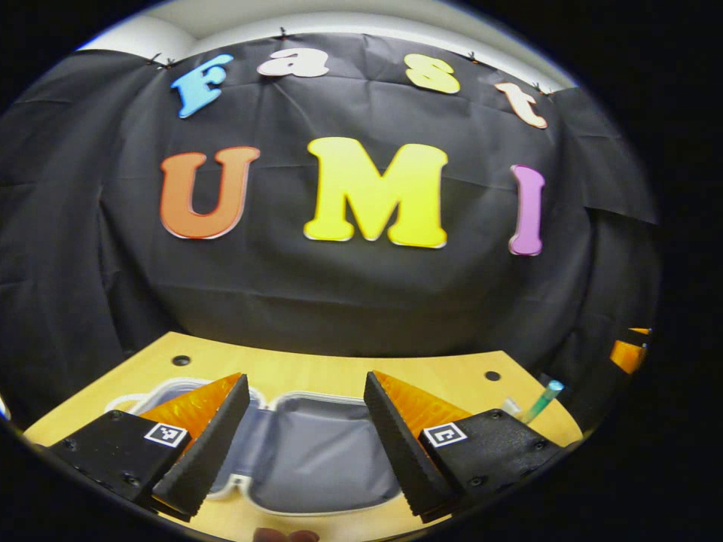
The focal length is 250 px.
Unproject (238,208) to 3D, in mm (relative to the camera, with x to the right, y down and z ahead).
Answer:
(-295, -178, 517)

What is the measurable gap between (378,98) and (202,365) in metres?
0.93

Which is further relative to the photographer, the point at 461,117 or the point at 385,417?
the point at 461,117

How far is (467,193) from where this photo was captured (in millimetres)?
573

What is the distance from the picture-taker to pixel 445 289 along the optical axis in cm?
60.4

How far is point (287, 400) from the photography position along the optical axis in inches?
13.22

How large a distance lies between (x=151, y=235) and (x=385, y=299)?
691mm

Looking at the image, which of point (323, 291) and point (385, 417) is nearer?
point (385, 417)

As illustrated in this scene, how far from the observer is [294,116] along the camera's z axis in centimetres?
49.3

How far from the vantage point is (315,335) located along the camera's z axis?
23.39 inches

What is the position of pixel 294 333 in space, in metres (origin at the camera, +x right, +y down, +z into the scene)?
(-0.170, 0.186, 0.587)

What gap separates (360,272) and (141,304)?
698mm

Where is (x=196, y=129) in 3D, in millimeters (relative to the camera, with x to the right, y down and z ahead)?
(-444, -480, 459)

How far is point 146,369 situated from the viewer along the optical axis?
1.168ft

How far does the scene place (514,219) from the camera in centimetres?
59.9

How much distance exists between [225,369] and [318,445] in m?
0.32

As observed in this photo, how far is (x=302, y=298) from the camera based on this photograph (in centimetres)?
56.6

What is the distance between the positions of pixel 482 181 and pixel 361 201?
36.1 cm

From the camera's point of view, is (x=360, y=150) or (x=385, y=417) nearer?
(x=385, y=417)

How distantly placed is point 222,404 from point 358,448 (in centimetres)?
34.0

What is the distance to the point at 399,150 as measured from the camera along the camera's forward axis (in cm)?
53.7
